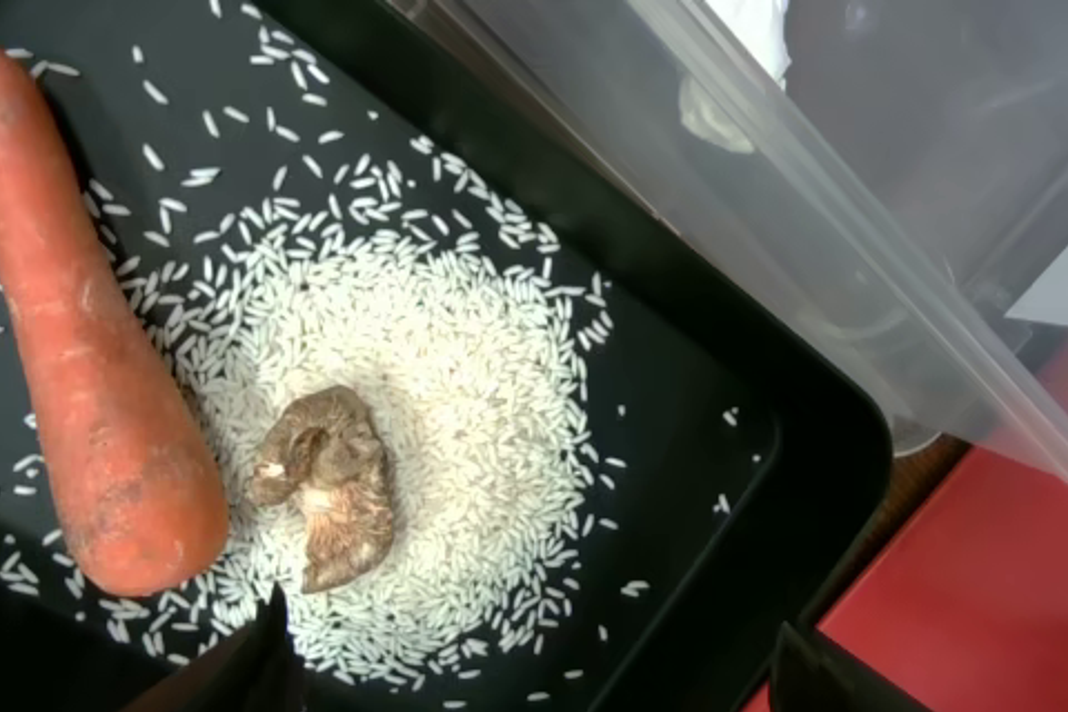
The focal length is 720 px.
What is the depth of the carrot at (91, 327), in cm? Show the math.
Actual size: about 12.4 cm
Edge pixels: (16, 65), (165, 587)
Size in pixels = sqrt((165 - 16)^2 + (587 - 65)^2) = 543 px
Distance from the camera = focal length * actual size / size in pixels = 720 * 12.4 / 543 = 16.4 cm
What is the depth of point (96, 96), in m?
0.177
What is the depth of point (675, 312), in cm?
20.7
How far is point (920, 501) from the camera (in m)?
0.246
